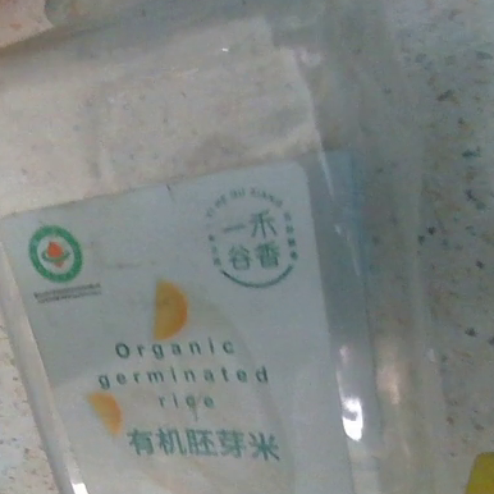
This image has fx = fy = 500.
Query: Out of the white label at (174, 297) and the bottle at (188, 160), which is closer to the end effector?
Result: The white label
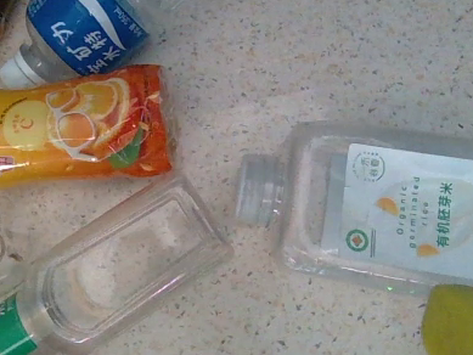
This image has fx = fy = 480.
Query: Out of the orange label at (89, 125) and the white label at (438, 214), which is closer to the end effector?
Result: The orange label
